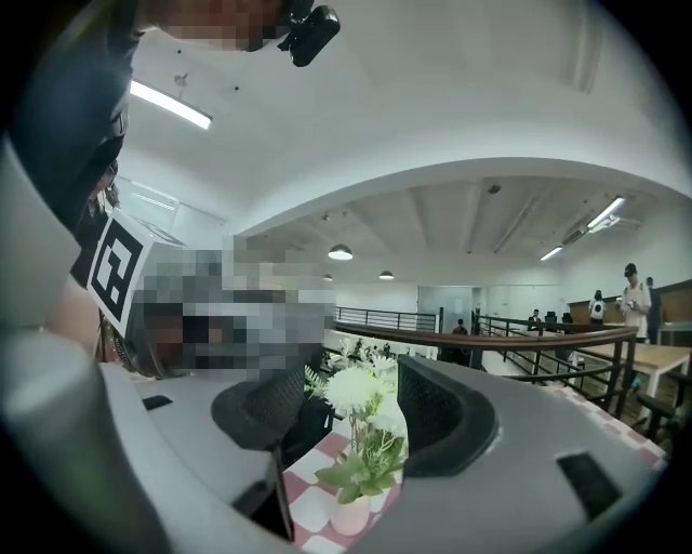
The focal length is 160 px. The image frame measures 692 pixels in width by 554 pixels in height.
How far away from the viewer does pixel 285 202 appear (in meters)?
1.88

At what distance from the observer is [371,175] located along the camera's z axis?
1.27 meters

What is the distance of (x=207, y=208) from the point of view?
216.7 cm

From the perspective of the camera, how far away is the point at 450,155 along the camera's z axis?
924 millimetres

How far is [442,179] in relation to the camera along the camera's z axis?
3.593ft
